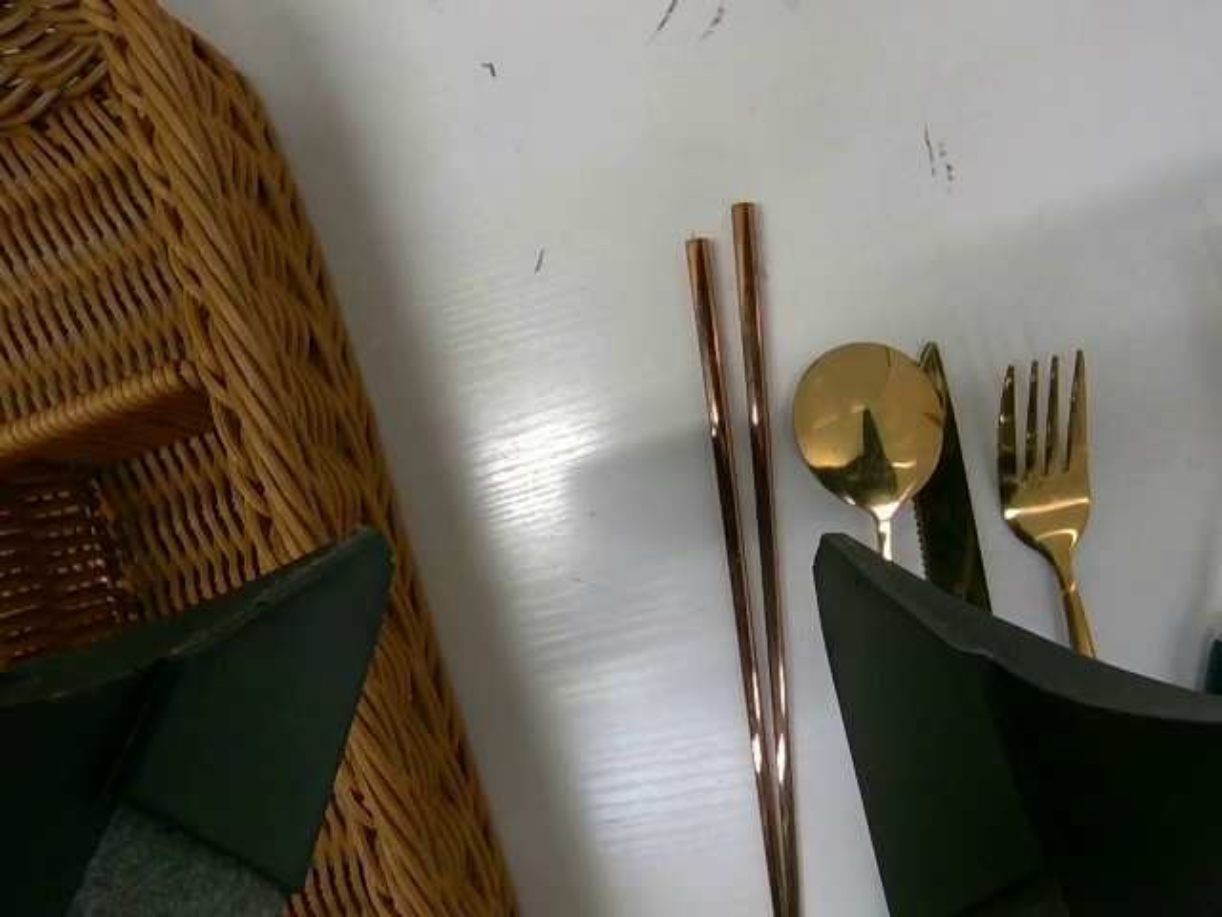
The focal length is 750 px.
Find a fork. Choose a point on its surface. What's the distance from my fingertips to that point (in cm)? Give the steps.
Where the fingertips would meet: at (598, 549), depth ~ 14.9 cm
Fork: at (1045, 495), depth ~ 20.5 cm
Ahead = object depth - fingertip depth = 20.5 - 14.9 = 5.6 cm
Right of the fingertips ~ 12.1 cm
Down from the fingertips ~ -0.7 cm
Straight-line distance = sqrt(ahead**2 + right**2 + down**2) = sqrt(5.6**2 + 12.1**2 + (-0.7)**2) = 13.4 cm
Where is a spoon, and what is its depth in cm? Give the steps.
Position in the image: (867, 409)
Edge pixels: (816, 361), (922, 486)
Span in the image = sqrt((922 - 816)**2 + (486 - 361)**2) = 164 px
Physical span ~ 4.6 cm
Distance from the camera = focal length * physical span / span in the image = 750 * 4.6 / 164 = 21.0 cm
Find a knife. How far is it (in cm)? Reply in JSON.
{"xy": [948, 535], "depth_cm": 21.2}
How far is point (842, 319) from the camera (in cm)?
21.4
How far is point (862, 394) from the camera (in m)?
0.21
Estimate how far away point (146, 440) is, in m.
0.22
